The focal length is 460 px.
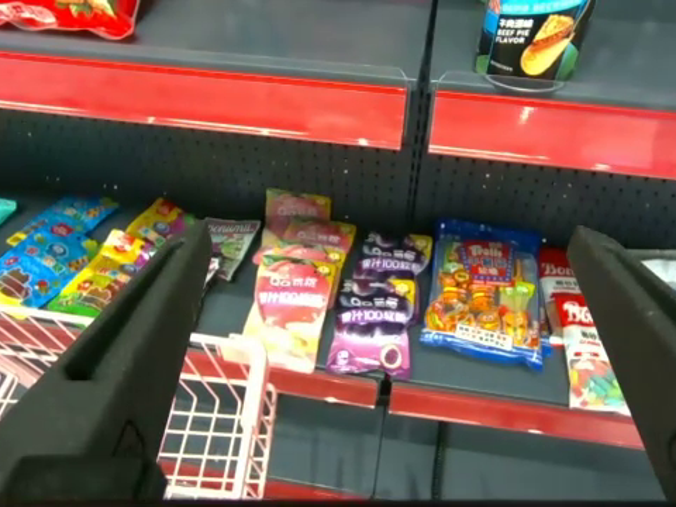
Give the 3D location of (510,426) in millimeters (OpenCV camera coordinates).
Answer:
(226, 226, 578)

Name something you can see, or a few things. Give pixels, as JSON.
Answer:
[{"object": "white wire cart", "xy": [221, 426]}]

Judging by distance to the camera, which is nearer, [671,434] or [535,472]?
[671,434]

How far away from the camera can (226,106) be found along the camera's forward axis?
1.064 ft

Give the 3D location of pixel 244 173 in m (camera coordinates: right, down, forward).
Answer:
(-0.150, -0.127, 0.747)

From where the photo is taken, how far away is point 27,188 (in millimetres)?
858

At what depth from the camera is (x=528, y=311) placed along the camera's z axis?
0.618 m

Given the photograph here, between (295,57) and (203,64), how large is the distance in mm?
62

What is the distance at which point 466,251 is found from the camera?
68.3 centimetres

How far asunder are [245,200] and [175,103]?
461mm

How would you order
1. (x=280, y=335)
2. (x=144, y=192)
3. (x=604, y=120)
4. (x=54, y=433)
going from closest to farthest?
(x=54, y=433)
(x=604, y=120)
(x=280, y=335)
(x=144, y=192)

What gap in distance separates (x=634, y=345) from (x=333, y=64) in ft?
0.871

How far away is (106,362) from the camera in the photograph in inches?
3.34

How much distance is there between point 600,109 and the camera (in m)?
0.269

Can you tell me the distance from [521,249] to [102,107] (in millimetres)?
583

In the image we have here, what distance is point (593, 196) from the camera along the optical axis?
2.174ft

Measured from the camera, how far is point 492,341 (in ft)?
1.921

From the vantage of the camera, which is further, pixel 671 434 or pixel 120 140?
pixel 120 140
